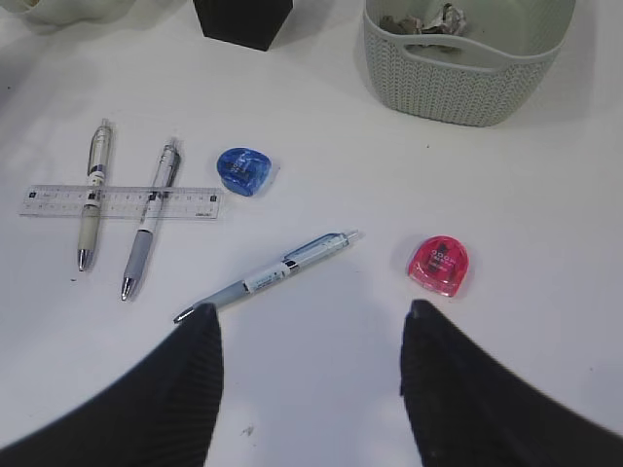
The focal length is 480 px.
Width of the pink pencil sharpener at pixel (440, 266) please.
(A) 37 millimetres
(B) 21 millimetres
(A)
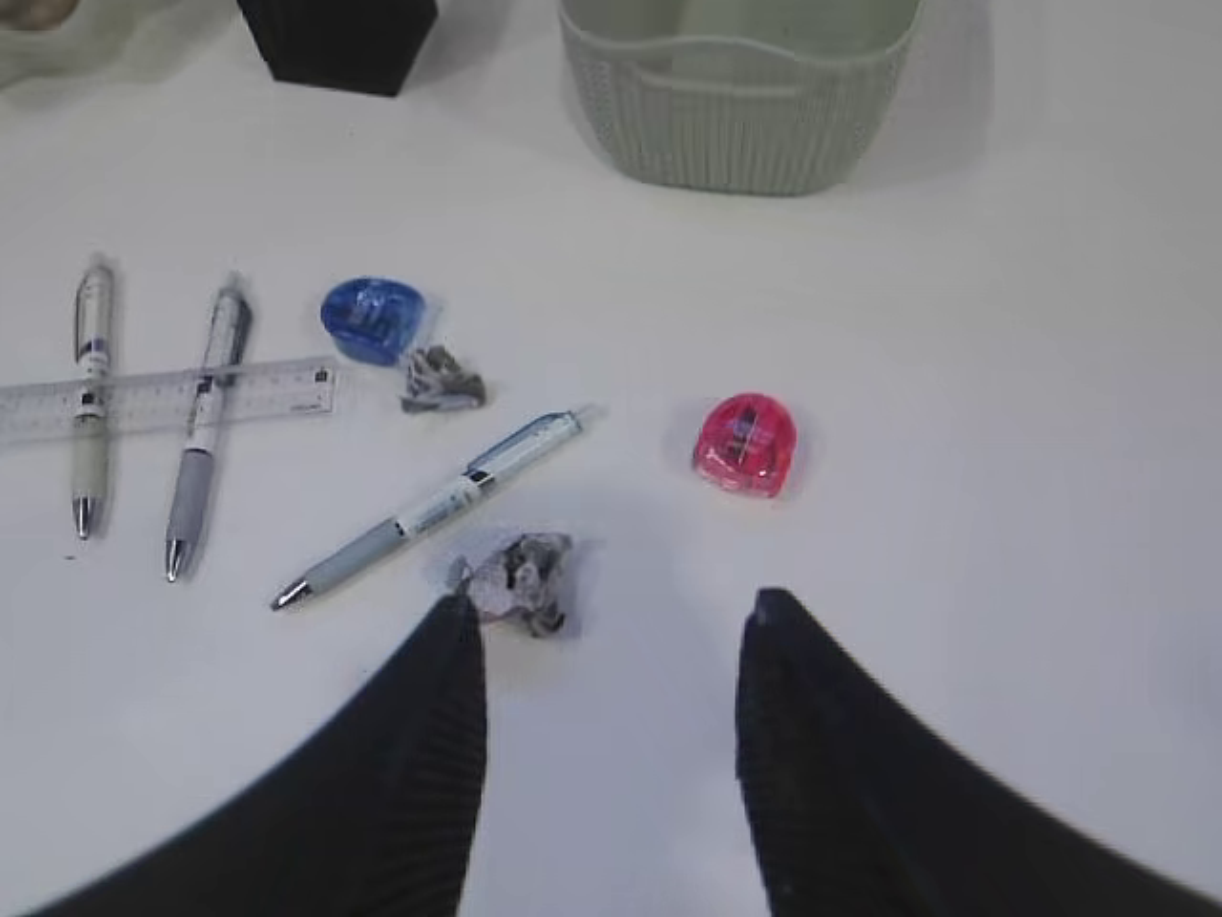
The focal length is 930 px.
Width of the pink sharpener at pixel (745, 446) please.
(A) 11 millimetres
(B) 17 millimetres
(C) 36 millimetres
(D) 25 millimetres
(C)
